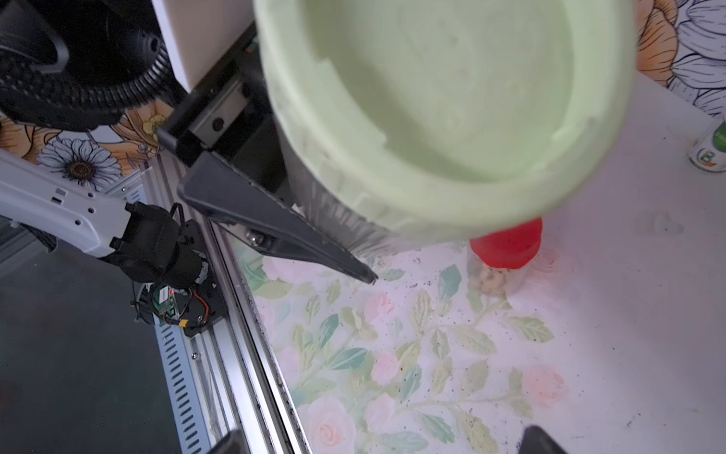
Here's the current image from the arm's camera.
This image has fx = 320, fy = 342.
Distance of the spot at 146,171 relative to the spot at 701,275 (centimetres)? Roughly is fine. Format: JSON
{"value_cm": 93}

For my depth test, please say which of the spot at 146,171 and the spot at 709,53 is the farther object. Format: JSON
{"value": "spot at 146,171"}

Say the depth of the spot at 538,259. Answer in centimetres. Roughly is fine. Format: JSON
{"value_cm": 42}

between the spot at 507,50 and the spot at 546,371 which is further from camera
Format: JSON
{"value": "spot at 546,371"}

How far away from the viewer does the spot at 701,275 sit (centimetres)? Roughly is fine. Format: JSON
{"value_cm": 36}

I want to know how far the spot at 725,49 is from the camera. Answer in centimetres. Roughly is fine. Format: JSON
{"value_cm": 41}

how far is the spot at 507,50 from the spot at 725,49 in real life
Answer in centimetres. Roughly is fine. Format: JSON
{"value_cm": 59}

